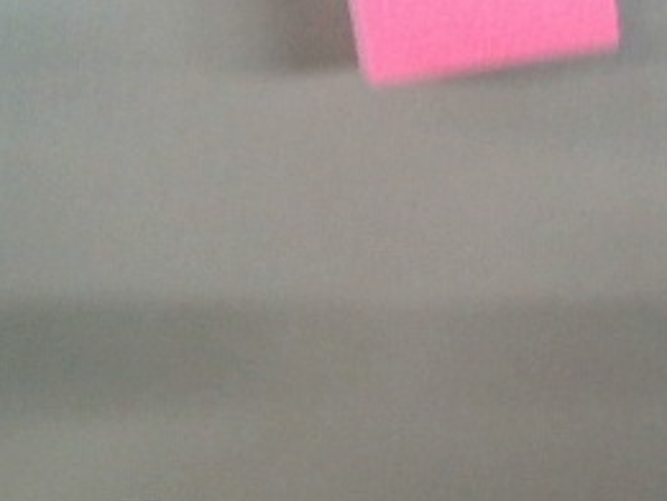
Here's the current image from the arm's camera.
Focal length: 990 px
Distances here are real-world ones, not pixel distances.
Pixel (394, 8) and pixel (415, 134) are 2.8 inches apart.
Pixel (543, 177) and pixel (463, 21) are 3.3 inches apart.
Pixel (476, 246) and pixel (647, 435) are 3.4 inches apart.
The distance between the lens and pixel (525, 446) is 12.3 inches.
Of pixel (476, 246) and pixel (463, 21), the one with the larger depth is pixel (476, 246).
